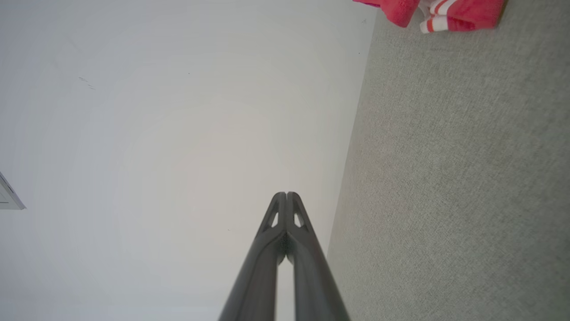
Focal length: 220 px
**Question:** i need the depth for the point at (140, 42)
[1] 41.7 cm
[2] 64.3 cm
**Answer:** 1

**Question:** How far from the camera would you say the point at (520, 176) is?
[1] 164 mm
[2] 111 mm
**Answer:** 2

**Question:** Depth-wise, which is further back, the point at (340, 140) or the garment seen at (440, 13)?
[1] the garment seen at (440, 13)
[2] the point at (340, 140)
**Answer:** 2

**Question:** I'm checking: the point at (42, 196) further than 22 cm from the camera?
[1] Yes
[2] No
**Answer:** 1

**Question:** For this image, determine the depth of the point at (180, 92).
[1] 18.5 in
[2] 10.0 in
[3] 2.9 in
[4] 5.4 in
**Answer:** 1

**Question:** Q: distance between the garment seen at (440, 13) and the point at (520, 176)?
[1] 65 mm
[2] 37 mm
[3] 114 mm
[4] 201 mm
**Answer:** 3

